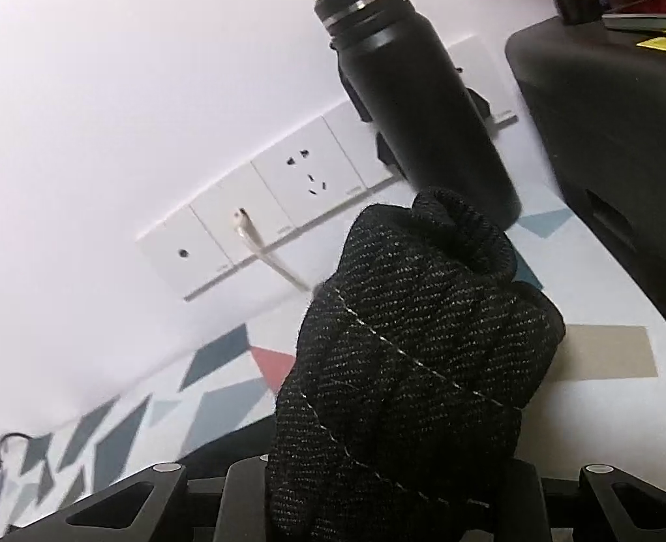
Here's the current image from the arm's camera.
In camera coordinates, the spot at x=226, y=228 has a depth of 50.5 cm.
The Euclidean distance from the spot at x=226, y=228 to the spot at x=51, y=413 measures 44.3 cm.
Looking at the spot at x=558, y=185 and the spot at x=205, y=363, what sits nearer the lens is the spot at x=558, y=185.
